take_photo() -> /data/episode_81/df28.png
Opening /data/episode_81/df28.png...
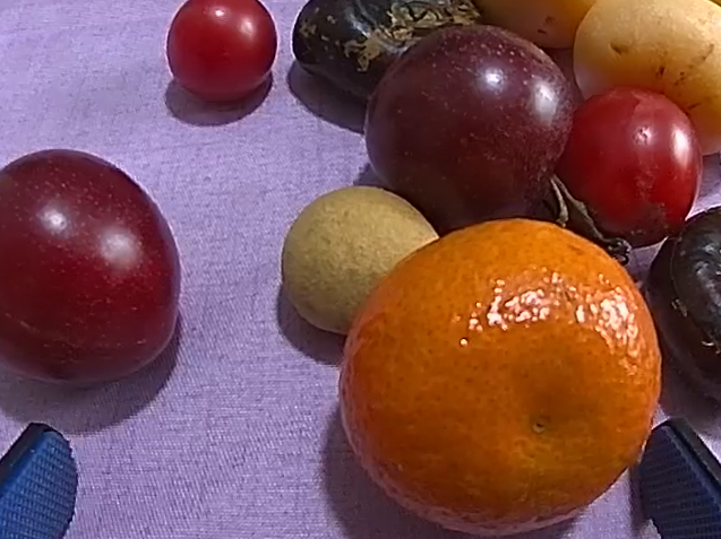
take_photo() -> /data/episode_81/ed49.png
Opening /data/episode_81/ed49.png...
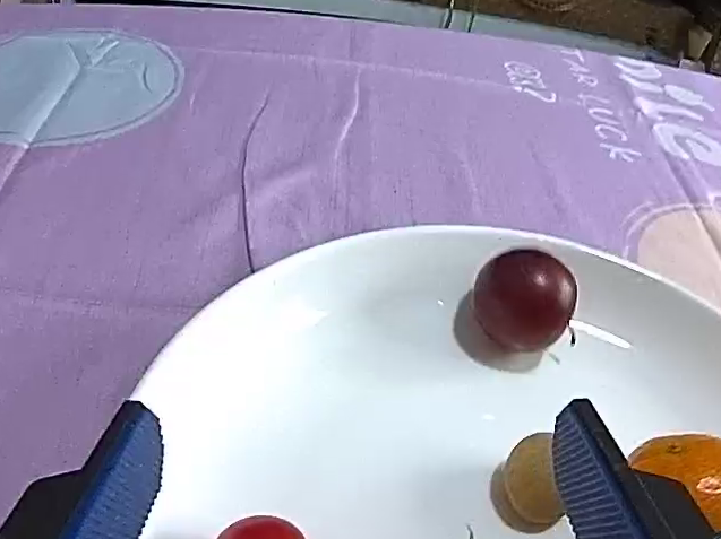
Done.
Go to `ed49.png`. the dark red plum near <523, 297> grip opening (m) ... 0.04
